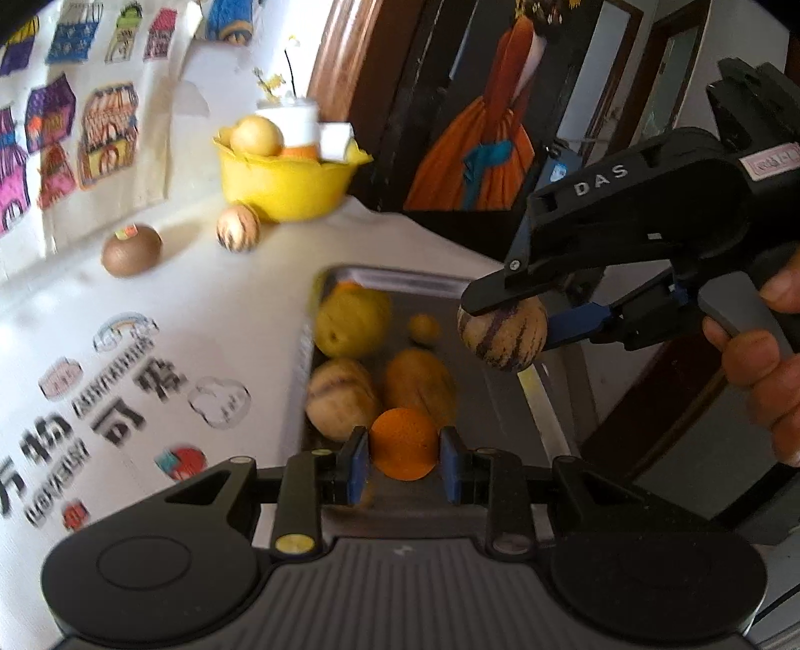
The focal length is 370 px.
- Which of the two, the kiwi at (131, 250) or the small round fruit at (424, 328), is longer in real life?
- the kiwi
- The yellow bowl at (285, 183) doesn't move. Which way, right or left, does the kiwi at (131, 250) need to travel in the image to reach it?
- right
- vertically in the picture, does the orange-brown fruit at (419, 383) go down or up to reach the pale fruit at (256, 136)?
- up
